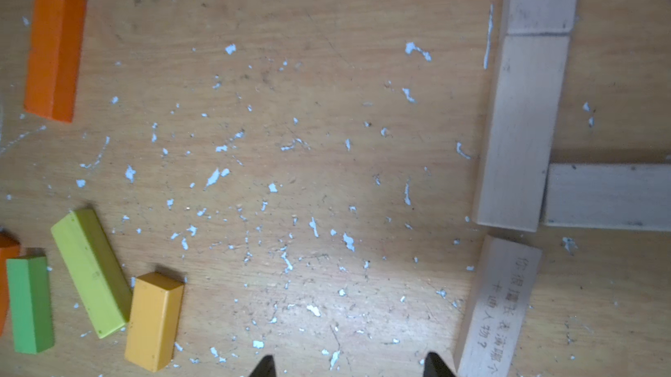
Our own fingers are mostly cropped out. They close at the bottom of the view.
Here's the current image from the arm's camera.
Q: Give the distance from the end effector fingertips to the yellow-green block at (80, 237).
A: 22.7 cm from the fingertips.
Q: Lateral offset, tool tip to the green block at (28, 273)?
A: About 25.5 cm left, I think.
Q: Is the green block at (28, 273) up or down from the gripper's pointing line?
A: Shift down.
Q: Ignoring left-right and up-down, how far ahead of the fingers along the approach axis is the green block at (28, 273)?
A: Roughly 11.4 cm.
